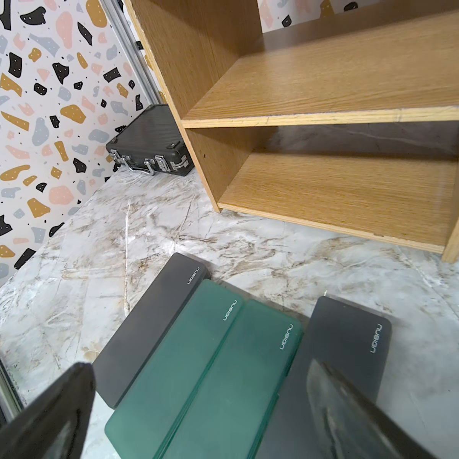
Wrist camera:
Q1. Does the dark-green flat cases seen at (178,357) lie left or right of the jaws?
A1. I'm going with left.

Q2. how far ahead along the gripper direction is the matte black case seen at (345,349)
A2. About 0.108 m along the axis.

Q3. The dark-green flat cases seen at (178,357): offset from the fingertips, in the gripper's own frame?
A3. It's 0.029 m left, 0.170 m down and 0.142 m forward.

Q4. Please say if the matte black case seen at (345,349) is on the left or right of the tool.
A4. Confirmed: right.

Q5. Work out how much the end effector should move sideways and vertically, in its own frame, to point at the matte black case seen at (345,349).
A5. To line the gripper up with the matte black case seen at (345,349) in its own frame, it should move 0.133 m right and 0.115 m down.

